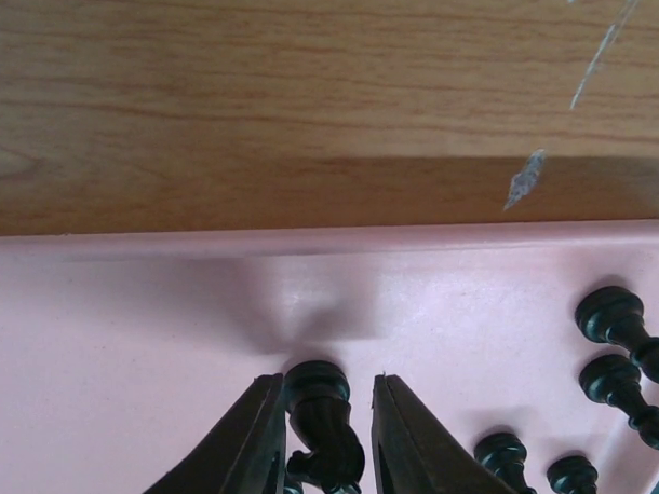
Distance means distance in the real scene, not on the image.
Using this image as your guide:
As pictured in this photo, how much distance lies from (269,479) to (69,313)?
5.6 centimetres

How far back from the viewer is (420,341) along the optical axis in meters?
0.107

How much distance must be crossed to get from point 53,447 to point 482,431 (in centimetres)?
12.2

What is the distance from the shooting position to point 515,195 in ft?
0.305

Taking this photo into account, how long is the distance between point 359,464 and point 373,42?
0.083m

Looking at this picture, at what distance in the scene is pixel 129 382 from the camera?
0.104m

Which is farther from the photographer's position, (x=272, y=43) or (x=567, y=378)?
(x=567, y=378)

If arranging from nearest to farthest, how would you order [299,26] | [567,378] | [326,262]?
1. [299,26]
2. [326,262]
3. [567,378]

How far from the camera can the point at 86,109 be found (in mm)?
75

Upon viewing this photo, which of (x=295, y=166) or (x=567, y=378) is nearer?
(x=295, y=166)

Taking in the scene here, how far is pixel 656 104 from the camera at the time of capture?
0.086 meters

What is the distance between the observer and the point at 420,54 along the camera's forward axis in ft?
0.253

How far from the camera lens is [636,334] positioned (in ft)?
0.318

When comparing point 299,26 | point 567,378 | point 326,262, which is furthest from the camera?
point 567,378

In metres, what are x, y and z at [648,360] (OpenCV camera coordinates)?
(0.070, 0.025, 0.092)

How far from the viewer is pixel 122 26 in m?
0.070

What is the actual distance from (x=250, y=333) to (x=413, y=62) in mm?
69

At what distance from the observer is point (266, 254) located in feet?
0.285

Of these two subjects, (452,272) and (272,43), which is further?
(452,272)

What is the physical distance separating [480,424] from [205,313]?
8.8cm

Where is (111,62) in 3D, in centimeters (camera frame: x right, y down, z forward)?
(-3.8, -3.2, 7.2)

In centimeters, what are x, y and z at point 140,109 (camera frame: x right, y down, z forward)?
(-3.4, -2.5, 7.7)

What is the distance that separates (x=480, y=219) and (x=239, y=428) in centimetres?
6.6
